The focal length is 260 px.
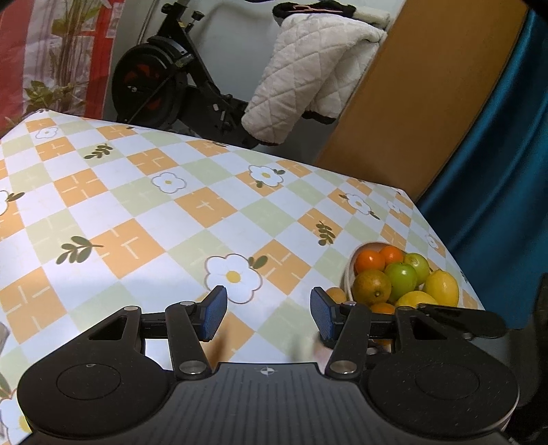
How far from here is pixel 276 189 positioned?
0.375 m

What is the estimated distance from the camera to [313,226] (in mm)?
343

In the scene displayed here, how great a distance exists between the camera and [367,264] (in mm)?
280

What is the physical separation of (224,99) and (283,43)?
0.273m

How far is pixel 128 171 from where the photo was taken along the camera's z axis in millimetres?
281

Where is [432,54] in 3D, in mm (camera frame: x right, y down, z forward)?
(393, -423, 407)

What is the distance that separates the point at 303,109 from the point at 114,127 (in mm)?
573

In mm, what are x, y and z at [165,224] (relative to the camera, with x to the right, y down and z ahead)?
(-106, -8, 250)

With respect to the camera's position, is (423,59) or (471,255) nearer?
(423,59)

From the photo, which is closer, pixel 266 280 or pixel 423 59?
pixel 266 280

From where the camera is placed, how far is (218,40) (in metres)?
1.011

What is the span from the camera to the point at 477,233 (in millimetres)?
503

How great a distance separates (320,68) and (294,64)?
0.079 metres

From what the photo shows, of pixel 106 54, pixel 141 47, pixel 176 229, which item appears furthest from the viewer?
pixel 141 47

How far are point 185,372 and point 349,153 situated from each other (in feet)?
2.212

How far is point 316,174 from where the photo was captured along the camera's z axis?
18.49 inches

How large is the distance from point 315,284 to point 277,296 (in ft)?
0.168

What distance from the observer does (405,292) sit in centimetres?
25.9

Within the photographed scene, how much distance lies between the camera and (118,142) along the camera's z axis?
1.029 ft

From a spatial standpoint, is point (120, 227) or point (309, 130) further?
point (309, 130)

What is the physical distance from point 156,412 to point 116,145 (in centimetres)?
36.7

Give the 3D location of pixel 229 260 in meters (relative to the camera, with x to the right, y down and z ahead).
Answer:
(-0.038, 0.029, 0.250)

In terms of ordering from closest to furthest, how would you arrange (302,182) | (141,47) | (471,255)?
(302,182) < (471,255) < (141,47)
